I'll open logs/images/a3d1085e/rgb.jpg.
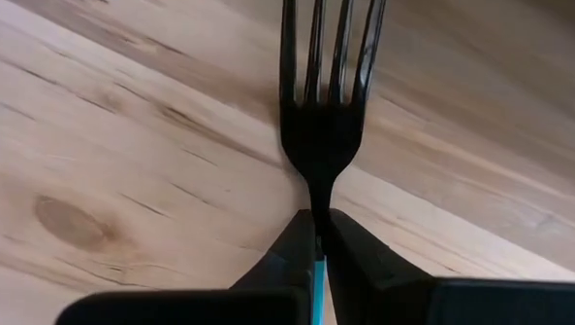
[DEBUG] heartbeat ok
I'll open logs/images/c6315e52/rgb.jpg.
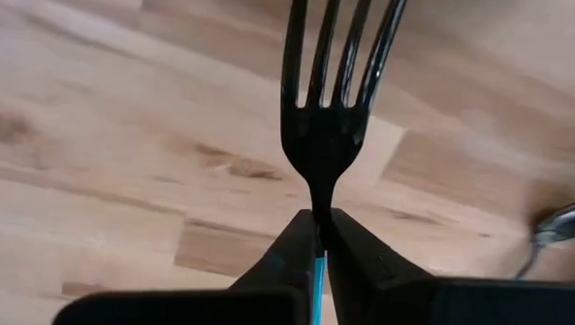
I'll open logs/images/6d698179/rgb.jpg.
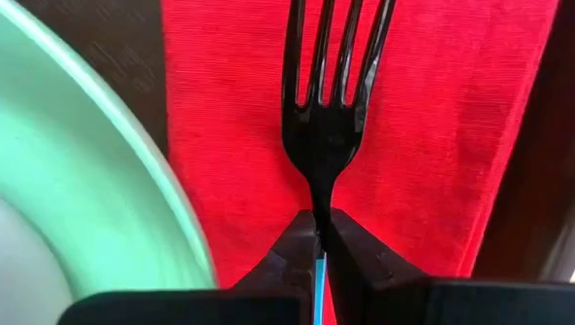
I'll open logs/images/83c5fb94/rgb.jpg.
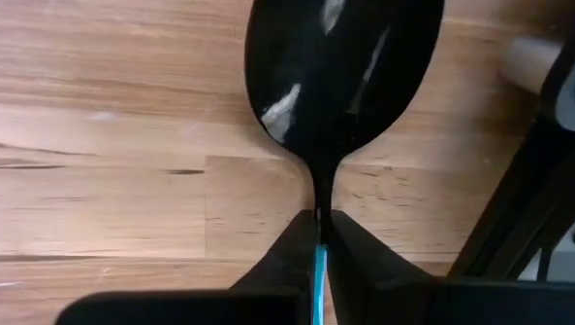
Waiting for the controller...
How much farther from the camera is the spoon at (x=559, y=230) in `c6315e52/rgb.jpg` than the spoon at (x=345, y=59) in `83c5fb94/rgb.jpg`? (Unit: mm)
138 mm.

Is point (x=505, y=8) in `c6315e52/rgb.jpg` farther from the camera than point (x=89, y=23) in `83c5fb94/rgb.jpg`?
Yep.

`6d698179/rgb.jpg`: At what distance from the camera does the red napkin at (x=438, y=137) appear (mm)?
98 mm.

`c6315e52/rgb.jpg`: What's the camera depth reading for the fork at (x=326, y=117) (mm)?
96 mm.

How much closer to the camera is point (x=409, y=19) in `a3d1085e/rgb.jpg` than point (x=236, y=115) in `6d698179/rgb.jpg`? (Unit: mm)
23 mm.

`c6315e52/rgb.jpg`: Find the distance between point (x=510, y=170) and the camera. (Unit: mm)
198 mm.

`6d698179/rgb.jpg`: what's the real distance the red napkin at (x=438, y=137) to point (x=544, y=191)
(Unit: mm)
41 mm.

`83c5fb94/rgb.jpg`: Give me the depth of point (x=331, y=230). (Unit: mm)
87 mm.

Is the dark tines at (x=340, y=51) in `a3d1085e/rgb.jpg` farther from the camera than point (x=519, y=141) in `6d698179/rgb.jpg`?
Nope.

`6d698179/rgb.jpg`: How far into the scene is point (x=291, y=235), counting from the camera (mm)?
82 mm.

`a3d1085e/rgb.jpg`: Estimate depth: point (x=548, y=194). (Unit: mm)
100 mm.

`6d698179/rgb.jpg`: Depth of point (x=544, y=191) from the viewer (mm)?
101 mm.

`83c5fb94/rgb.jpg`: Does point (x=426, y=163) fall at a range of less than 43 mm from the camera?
Nope.

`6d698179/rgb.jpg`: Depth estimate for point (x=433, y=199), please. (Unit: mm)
104 mm.

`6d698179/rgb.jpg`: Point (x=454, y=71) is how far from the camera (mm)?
91 mm.

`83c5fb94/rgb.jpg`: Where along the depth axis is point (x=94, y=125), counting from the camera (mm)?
88 mm.

